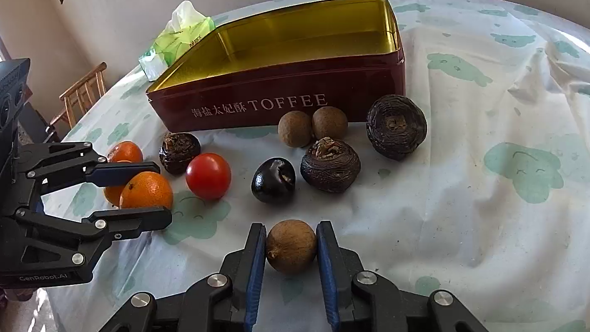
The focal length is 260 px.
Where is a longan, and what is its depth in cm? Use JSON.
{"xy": [291, 246], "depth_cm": 10.7}
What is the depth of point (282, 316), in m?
0.10
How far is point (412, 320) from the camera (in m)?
0.06
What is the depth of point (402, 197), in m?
0.12
